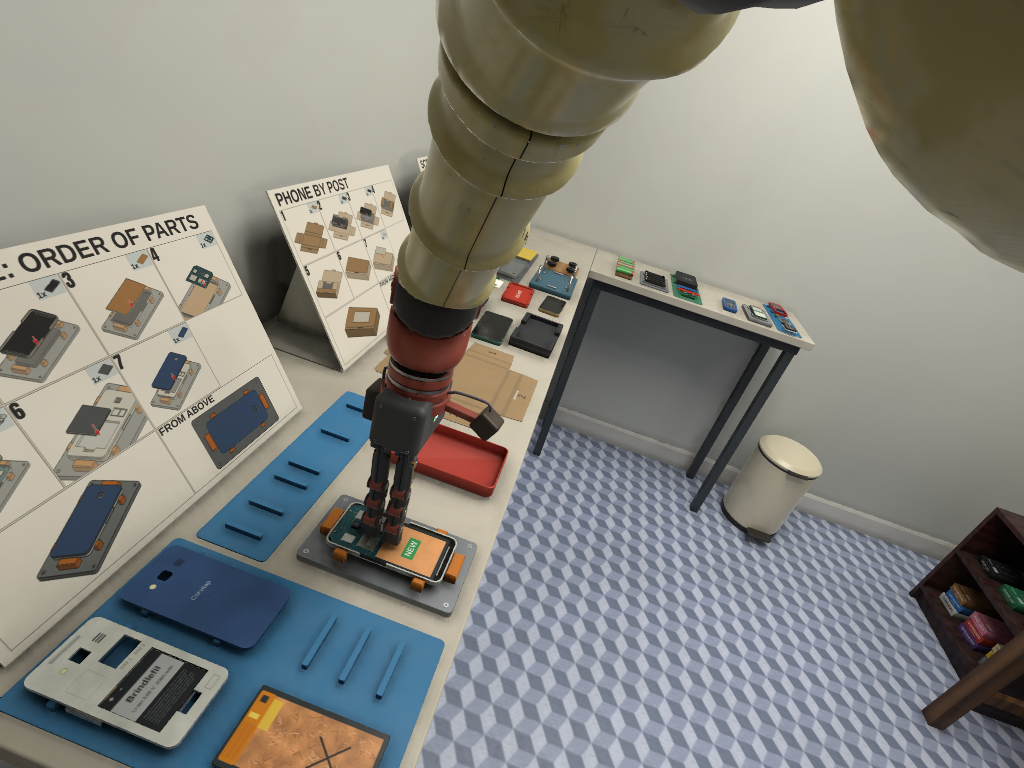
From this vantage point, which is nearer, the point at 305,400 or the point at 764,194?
the point at 305,400

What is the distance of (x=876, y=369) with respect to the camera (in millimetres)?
2044

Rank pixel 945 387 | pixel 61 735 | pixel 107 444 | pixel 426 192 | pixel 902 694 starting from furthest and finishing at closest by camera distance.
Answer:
pixel 945 387 → pixel 902 694 → pixel 107 444 → pixel 61 735 → pixel 426 192

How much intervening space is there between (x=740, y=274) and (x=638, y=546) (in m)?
1.109

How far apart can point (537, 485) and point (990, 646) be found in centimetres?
166.6

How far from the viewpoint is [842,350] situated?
204.0cm

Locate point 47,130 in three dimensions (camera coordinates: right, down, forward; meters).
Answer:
(-0.454, -0.248, 0.506)

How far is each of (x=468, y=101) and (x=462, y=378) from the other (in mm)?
782

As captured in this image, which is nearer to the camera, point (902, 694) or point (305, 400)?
point (305, 400)

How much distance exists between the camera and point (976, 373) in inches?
77.52

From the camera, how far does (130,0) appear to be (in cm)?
54.0

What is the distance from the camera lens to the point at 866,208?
1803 millimetres

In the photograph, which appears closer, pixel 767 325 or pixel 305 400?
pixel 305 400

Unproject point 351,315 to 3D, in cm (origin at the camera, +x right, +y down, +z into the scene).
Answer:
(-28.8, -12.3, 93.1)

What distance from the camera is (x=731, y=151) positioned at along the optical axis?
5.956 ft

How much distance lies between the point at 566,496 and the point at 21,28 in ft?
6.225

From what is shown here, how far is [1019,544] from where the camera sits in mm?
1887

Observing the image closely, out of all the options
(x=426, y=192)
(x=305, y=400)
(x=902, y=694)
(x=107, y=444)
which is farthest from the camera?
(x=902, y=694)

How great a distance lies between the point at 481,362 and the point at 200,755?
2.444ft

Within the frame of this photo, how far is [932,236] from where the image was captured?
1798mm

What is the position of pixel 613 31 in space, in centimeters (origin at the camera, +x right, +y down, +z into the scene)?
(2.8, -9.6, 14.1)

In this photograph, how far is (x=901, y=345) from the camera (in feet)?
6.506

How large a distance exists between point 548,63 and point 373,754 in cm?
50.2
